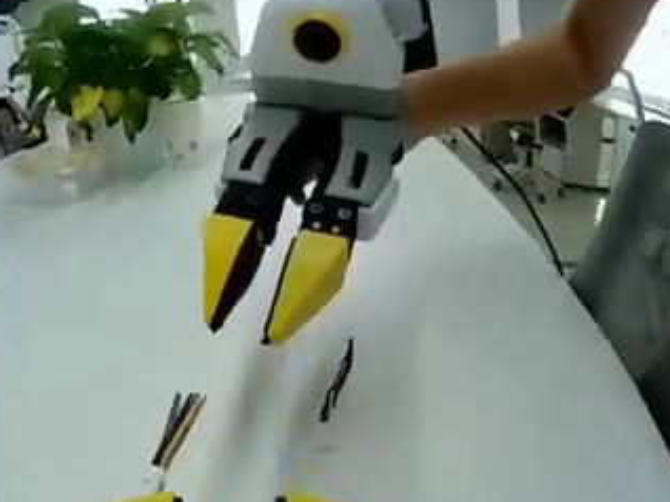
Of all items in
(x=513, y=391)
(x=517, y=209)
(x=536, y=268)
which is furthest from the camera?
(x=517, y=209)

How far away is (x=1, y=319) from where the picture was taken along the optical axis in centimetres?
30.3

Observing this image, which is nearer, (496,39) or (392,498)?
(392,498)

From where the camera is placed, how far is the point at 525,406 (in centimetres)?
24.2

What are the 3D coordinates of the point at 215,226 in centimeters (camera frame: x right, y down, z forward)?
(-5.0, -1.1, 18.4)

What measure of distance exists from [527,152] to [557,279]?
11.154 feet

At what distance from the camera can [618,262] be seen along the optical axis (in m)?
0.33

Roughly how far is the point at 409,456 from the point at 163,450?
12.8 centimetres

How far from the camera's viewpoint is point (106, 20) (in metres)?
0.57

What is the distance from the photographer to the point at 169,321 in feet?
1.03

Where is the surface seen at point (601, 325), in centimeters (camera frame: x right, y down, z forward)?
(22.9, 5.5, 32.3)

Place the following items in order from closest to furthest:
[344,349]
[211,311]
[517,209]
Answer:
[211,311]
[344,349]
[517,209]

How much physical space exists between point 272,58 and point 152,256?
0.902 ft

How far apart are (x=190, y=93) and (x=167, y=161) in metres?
0.13

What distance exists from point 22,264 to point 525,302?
50.4cm

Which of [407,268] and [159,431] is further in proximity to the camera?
[407,268]

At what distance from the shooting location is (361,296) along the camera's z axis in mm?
351

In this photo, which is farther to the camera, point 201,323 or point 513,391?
point 201,323

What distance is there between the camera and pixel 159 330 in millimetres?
302

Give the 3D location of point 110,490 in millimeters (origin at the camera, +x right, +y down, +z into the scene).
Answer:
(-107, 119, 176)

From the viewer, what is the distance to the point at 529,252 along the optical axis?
0.43 metres

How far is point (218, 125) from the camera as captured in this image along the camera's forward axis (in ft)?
3.61

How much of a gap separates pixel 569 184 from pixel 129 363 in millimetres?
3863
